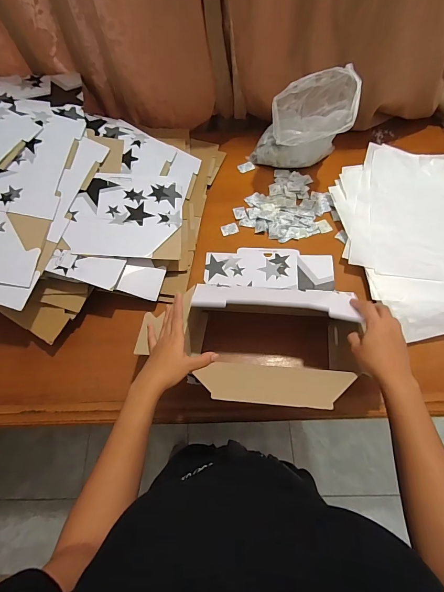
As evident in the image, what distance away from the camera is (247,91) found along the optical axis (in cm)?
78.0

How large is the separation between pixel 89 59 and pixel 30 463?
1447 mm

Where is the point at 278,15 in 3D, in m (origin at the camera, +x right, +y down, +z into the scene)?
(0.113, -0.574, 0.632)

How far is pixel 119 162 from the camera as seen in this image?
0.711 m

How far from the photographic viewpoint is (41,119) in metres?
0.674

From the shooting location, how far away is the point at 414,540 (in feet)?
1.156

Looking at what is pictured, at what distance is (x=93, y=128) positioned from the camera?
2.410 ft

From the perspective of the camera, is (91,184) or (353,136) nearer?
(91,184)

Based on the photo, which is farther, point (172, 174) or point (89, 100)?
point (89, 100)

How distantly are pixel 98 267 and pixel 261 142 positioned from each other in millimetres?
526

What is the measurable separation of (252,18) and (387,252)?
0.558 m

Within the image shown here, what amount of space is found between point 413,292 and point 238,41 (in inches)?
25.23

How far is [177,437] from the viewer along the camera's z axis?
124.9 cm

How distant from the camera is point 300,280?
26.98 inches

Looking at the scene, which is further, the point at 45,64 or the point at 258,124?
the point at 258,124

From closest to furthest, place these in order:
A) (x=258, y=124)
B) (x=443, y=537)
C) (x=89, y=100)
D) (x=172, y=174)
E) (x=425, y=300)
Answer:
(x=443, y=537) → (x=425, y=300) → (x=172, y=174) → (x=89, y=100) → (x=258, y=124)

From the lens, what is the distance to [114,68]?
2.344 feet

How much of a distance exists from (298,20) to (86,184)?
21.98 inches

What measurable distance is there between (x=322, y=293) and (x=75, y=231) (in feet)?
1.609

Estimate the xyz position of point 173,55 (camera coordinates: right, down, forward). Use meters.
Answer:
(-0.110, -0.546, 0.689)

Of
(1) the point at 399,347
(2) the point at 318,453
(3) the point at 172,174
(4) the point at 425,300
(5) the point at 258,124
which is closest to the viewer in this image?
(1) the point at 399,347

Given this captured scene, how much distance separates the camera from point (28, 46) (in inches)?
28.04

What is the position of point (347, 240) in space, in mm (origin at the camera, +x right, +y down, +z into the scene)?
(277, -125, 702)
